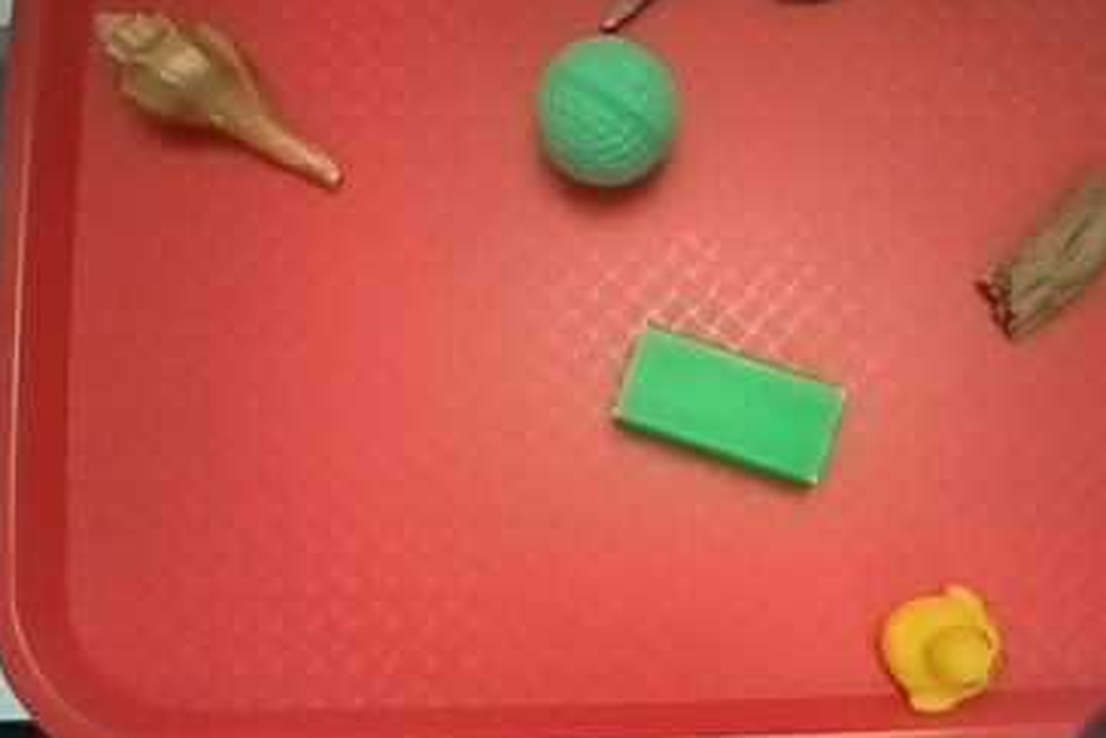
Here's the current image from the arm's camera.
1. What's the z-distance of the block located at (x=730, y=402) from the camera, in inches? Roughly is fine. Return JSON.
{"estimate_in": 11}
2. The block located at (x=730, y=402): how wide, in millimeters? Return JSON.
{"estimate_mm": 30}
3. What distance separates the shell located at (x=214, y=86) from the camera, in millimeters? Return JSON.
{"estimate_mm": 279}
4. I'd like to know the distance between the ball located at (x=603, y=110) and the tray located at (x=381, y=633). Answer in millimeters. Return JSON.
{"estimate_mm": 158}
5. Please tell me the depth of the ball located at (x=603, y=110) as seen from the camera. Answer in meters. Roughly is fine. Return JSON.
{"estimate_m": 0.26}
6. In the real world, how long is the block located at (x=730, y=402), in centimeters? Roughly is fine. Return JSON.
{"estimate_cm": 6}
